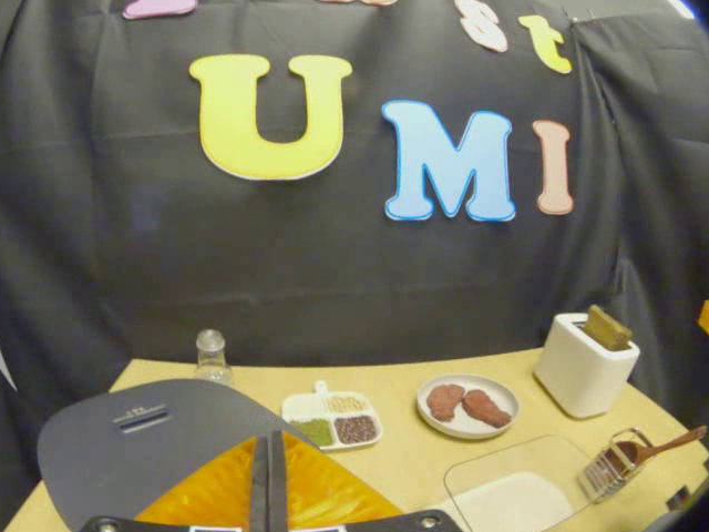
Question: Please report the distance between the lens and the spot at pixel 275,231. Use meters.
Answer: 0.732 meters

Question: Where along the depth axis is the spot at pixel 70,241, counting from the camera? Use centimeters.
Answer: 58.2 centimeters

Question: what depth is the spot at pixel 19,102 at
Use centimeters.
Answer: 44.5 centimeters

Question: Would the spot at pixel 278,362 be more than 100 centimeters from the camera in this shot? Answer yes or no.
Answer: no

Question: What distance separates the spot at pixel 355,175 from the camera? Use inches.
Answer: 29.6 inches

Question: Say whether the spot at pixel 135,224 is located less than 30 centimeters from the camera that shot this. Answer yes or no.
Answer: no

